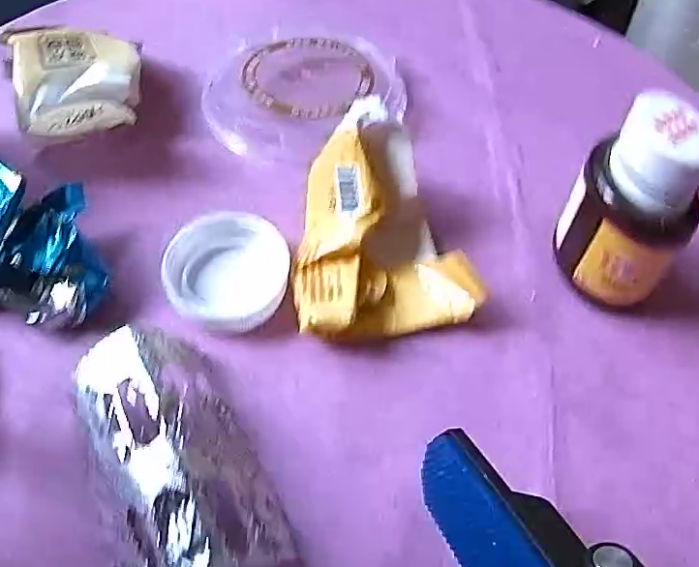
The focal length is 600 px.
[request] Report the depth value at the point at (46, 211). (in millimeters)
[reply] 177 mm
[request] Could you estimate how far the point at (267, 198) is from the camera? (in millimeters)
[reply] 214 mm
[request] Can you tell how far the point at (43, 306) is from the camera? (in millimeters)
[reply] 169 mm
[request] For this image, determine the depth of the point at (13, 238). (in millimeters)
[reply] 175 mm
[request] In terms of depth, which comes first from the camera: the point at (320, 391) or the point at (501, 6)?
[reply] The point at (320, 391)
